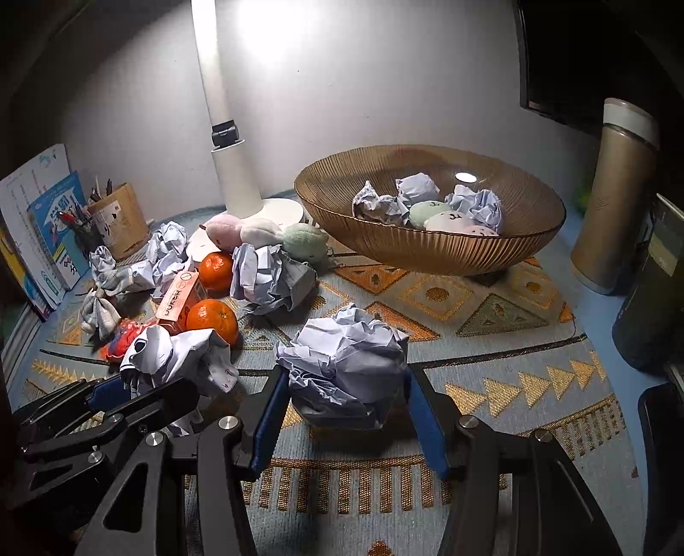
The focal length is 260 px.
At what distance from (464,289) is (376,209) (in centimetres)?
11.4

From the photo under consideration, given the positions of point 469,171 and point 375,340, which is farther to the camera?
point 469,171

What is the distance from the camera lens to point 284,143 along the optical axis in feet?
1.064

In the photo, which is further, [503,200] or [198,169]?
[198,169]

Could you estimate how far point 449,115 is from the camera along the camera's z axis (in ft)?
0.944

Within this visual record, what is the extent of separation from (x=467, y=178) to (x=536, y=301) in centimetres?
21.1

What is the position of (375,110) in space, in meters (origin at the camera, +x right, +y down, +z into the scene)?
(0.043, -0.263, 0.292)

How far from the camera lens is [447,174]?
1.072ft

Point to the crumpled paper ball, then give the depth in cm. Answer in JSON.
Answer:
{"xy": [346, 355], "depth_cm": 10.3}

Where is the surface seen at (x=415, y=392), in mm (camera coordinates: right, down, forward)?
(29, 38, 101)

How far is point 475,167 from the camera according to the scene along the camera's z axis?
0.297 metres

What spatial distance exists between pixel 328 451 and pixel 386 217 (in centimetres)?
21.4

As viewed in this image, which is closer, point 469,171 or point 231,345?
point 231,345

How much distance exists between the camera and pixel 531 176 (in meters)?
0.227

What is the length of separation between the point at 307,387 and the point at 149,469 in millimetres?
70

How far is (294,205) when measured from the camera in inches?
12.77

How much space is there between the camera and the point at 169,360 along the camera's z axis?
111 millimetres

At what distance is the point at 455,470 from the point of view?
0.060 meters
